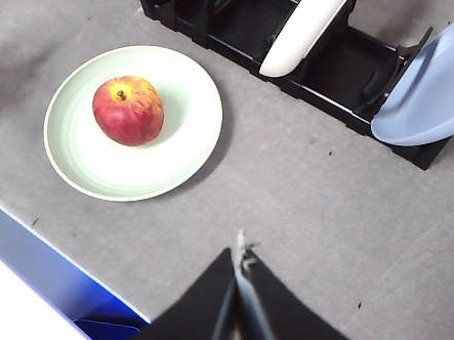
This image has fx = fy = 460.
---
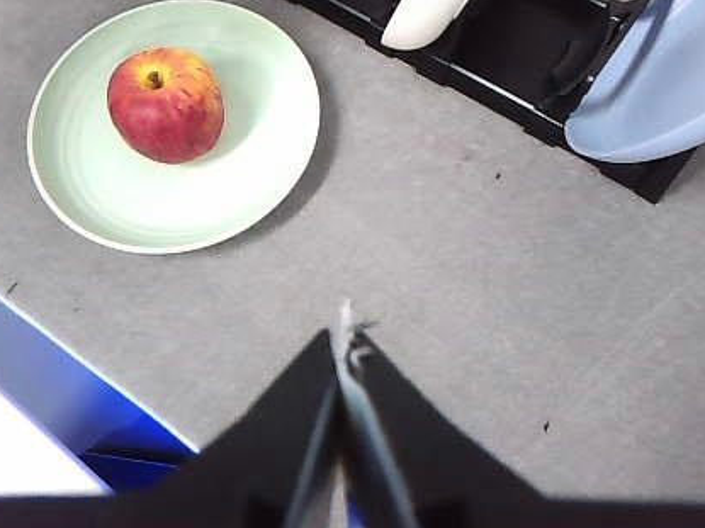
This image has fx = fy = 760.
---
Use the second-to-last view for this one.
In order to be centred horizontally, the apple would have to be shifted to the right.
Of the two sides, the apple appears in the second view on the left.
